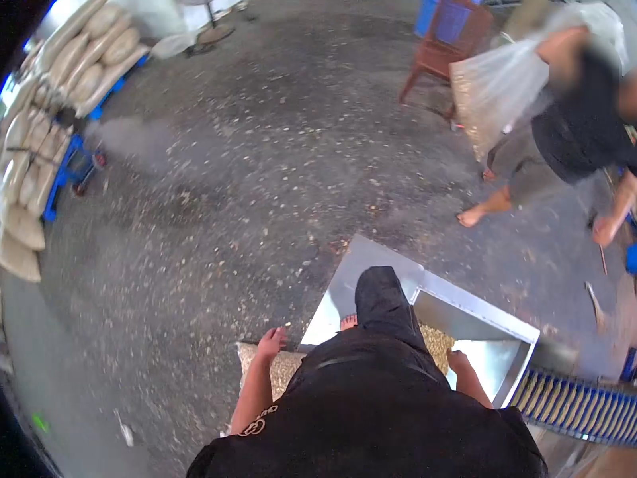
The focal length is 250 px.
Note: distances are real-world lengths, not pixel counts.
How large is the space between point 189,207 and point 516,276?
227.4 centimetres

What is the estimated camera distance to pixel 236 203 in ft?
4.76

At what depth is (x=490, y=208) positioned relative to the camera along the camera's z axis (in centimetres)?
116.5

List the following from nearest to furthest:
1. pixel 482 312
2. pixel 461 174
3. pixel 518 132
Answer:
pixel 518 132
pixel 482 312
pixel 461 174

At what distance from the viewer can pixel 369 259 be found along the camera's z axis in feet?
4.49

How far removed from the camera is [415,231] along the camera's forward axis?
55.02 inches

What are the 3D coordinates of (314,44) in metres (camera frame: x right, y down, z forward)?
(-0.089, -1.558, 1.518)

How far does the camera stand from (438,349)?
1579 mm

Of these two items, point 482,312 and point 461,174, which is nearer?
point 482,312

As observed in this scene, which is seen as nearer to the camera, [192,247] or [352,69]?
[192,247]

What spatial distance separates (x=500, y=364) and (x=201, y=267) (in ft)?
7.41

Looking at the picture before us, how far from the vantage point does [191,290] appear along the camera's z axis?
133.3 cm

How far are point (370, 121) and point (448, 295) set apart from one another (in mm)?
1234

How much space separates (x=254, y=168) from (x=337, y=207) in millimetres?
585

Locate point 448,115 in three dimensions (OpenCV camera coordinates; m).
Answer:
(0.932, -0.927, 1.466)

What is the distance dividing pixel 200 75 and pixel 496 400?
141.47 inches

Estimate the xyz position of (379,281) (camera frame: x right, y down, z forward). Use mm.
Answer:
(181, 127, 711)

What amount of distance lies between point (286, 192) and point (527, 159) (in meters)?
1.33

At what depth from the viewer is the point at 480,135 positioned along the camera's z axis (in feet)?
2.98

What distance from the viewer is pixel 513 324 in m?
1.24

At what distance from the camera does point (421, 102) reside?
1.46 m

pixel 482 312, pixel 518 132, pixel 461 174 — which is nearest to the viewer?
pixel 518 132

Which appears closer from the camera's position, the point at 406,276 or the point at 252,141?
the point at 406,276
